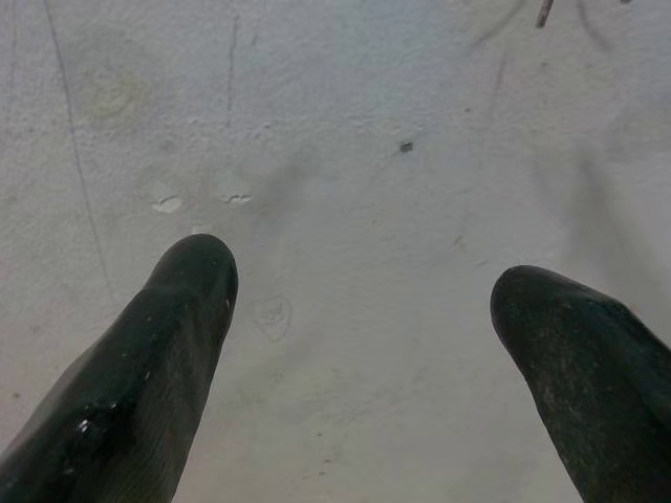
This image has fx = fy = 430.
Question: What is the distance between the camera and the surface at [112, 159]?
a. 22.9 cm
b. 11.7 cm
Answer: a

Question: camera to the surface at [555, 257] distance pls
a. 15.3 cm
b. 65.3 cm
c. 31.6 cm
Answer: c

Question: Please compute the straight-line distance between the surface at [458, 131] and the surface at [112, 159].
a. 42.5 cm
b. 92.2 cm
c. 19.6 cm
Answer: c

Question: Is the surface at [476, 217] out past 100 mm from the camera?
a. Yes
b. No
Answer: a

